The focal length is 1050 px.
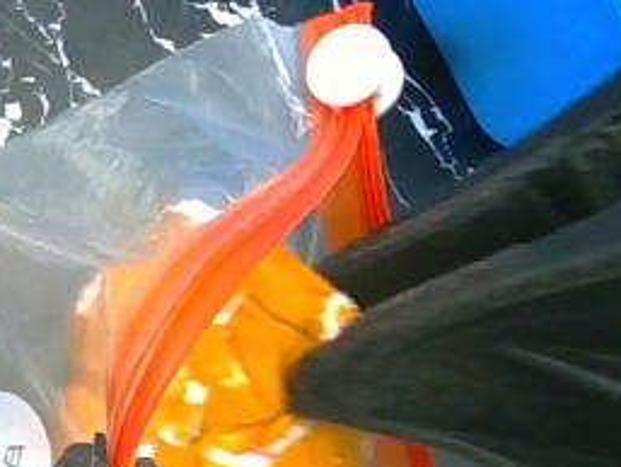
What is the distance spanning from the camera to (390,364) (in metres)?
0.175

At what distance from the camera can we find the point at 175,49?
17.74 inches

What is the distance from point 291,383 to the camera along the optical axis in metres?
0.185

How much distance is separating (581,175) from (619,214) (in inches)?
0.96

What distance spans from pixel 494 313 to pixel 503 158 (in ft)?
0.118

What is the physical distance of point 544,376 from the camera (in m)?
0.172

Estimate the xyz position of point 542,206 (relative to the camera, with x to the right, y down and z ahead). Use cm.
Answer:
(3.8, -0.4, 18.7)

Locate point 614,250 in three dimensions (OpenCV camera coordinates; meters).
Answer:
(0.041, 0.003, 0.155)

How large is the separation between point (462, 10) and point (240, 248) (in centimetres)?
35.7

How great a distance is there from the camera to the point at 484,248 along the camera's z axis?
19.2 cm

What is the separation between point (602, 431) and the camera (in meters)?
0.176

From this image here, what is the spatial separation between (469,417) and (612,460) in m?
0.023

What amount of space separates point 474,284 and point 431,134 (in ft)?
1.149

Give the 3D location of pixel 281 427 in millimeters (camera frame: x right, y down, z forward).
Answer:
(-6, 35, 188)

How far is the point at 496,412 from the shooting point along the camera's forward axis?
17.8cm

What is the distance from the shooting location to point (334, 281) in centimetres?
19.8

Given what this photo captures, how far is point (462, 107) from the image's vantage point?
52.7 centimetres
